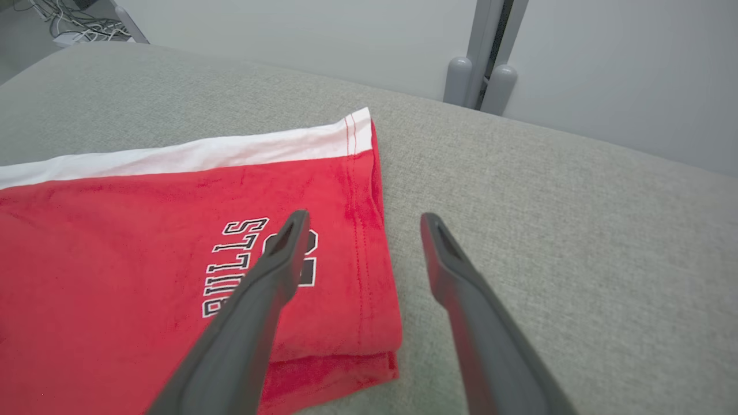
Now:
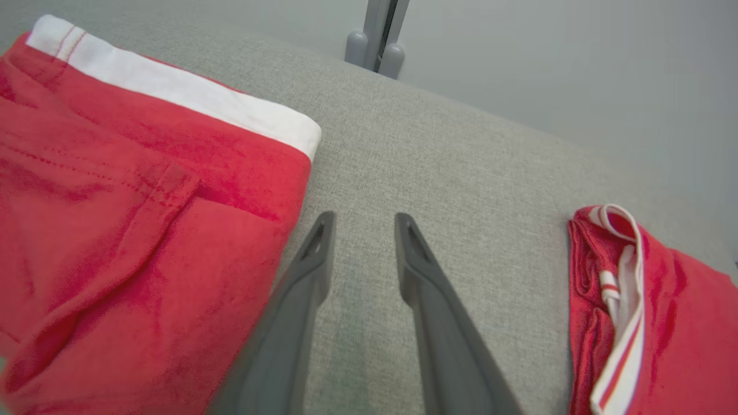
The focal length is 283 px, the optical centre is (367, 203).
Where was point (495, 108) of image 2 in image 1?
[642, 127]
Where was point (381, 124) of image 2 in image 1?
[501, 191]
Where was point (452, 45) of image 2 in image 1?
[580, 59]
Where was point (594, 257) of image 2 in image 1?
out of view
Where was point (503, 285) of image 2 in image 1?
out of view
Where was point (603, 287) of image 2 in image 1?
out of view
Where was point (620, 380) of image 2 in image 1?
out of view
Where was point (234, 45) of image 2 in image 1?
[334, 105]
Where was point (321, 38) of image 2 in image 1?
[420, 69]
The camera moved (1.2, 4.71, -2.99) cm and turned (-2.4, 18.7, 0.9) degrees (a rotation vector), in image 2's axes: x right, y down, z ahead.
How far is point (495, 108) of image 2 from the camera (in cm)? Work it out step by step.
In image 1: (642, 127)
Lens distortion: too large to triangulate
Estimated depth: about 55.7 cm
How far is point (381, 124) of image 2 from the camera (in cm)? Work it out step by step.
In image 1: (501, 191)
Lens distortion: small
Without the rotation = (501, 191) rotated by (2.4, -18.7, -0.9) degrees = (400, 179)
Disparity in y = 179 - 124 = 55 px
Pixels from centre = 179 - 203 = -24 px
Depth = (focal length * move down - pixels from centre * move ahead) / disparity = (283 * 4.71 - (-24) * (-2.99)) / 55 = (1332.93 - 71.76) / 55 = 1261.17 / 55 = 22.9 cm
